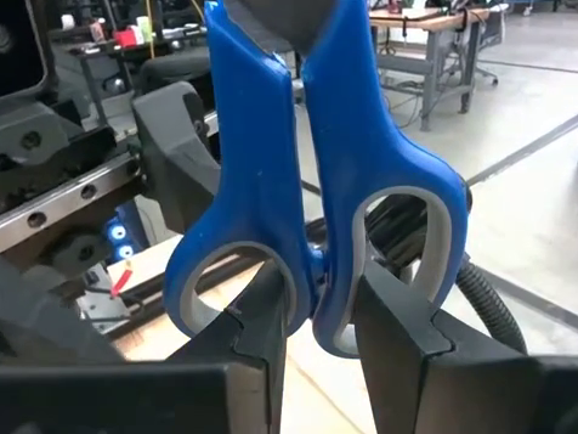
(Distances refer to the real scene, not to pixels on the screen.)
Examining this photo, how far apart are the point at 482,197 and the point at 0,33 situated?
2553 mm

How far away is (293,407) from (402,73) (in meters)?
3.66

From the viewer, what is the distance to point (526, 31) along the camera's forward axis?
5421 mm

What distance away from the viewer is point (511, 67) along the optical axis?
457.0cm

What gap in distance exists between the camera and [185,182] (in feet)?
0.47

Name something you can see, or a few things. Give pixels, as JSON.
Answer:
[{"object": "blue-handled scissors", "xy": [310, 229]}]

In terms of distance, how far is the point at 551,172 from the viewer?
251.2 cm

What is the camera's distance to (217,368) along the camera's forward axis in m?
0.04

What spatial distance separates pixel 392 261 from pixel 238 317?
274 mm

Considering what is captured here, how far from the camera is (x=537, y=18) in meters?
5.77

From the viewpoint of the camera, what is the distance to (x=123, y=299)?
0.61 metres

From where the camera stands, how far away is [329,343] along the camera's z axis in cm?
10.7

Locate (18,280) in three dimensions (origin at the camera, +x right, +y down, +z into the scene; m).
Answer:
(-0.070, 0.016, 0.102)

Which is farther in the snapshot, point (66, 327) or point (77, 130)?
point (77, 130)

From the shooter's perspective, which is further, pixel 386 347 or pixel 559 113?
pixel 559 113

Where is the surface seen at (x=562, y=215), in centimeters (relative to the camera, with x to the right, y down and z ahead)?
(147.9, -0.6, 211.4)

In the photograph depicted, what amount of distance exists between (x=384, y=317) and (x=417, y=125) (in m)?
3.56
